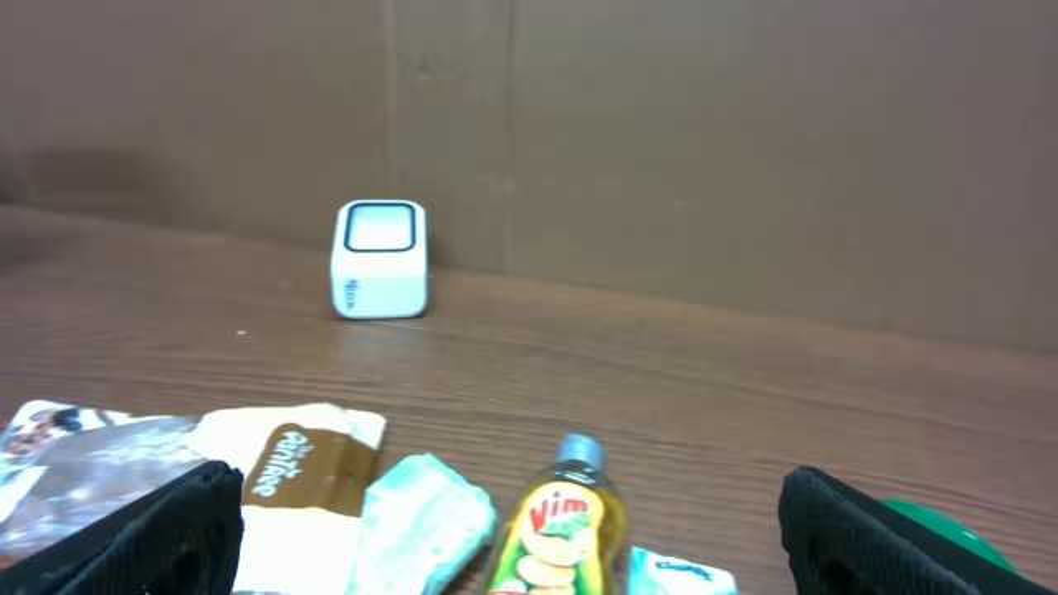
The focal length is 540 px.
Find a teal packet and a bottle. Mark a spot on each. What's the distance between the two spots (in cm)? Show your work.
Teal packet: pixel (655, 569), depth ≈ 26.4 cm
Bottle: pixel (564, 529), depth ≈ 26.2 cm
Gap in the image plane ≈ 5.0 cm
Depth gap = 26.4 − 26.2 = 0.2 cm
Distance = √(gap in the image plane² + depth gap²) = √(5.0² + 0.2²) = 5.0 cm
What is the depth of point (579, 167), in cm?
58.6
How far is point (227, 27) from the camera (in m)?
0.627
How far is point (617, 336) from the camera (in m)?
0.534
